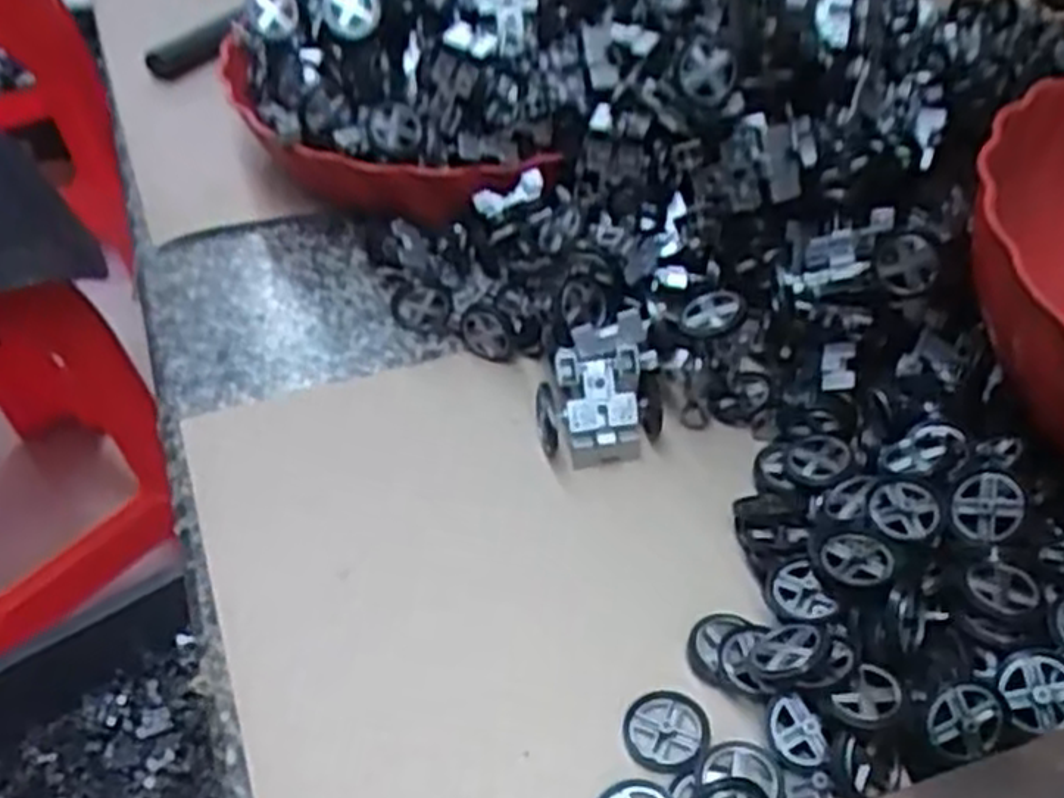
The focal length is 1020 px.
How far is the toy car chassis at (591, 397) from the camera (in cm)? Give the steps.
Edges: (621, 312), (620, 460)
Actual size ≈ 6.0 cm
Apparent size = √((621 − 620)² + (460 − 312)²) = 148 px
Depth = focal length × actual size / apparent size = 1020 × 6.0 / 148 = 41.4 cm
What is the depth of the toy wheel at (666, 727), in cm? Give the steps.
Edges: (621, 732), (710, 732)
Actual size ≈ 2.9 cm
Apparent size = 710 − 621 = 89 px
Depth = focal length × actual size / apparent size = 1020 × 2.9 / 89 = 33.2 cm
